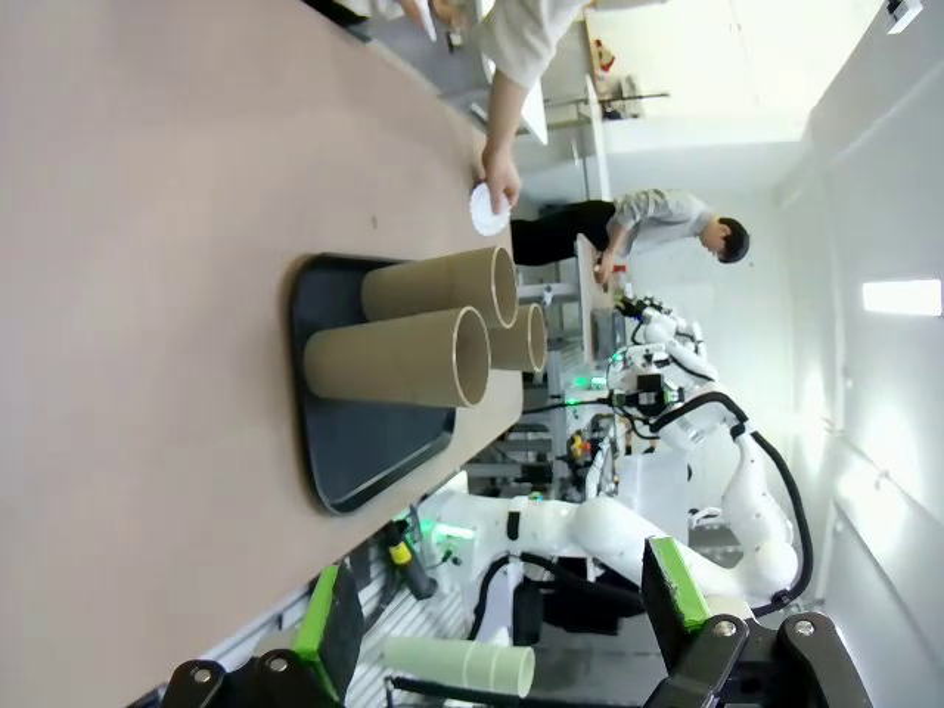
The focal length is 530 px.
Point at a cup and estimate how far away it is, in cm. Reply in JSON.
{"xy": [474, 279], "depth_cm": 51.8}
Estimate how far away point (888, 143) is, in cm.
235.7
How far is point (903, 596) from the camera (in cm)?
231.7
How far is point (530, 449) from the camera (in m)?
2.712
